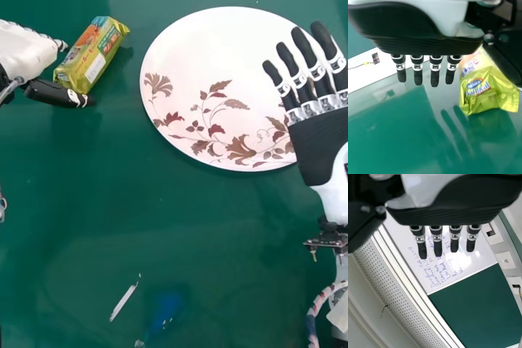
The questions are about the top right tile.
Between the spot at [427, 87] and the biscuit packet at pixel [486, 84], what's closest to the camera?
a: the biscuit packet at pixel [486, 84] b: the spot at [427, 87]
a
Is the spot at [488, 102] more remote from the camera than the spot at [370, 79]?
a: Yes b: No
b
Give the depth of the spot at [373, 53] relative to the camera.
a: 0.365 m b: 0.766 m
a
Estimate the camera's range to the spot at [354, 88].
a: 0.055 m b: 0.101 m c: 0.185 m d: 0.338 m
d
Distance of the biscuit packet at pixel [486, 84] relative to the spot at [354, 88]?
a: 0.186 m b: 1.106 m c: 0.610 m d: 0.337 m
d
